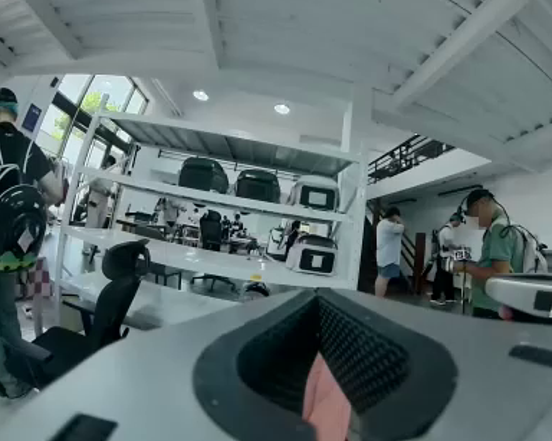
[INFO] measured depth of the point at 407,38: 1113 mm
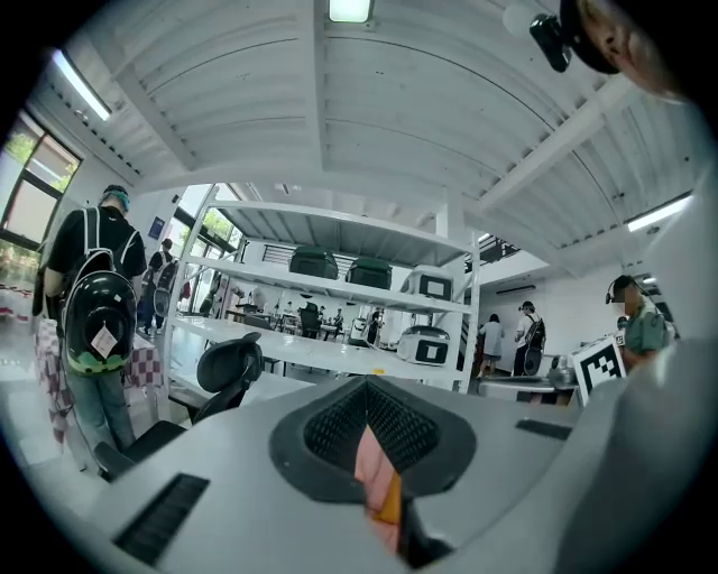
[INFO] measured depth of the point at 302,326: 2750 mm
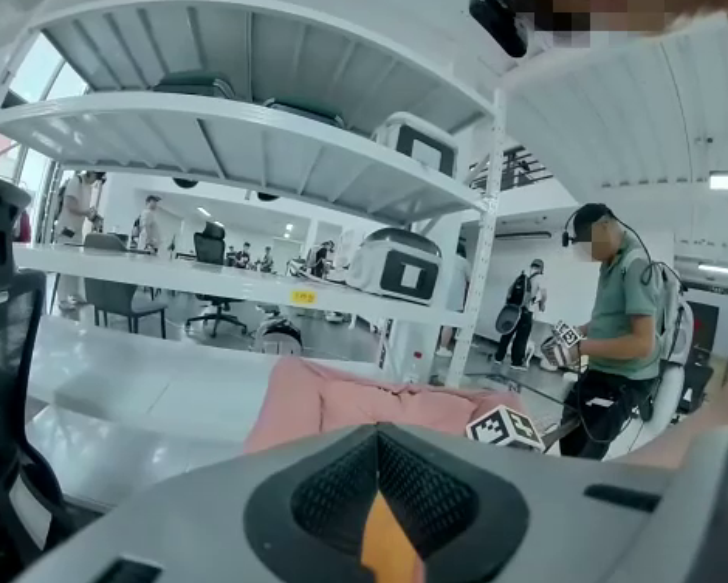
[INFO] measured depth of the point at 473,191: 712 mm
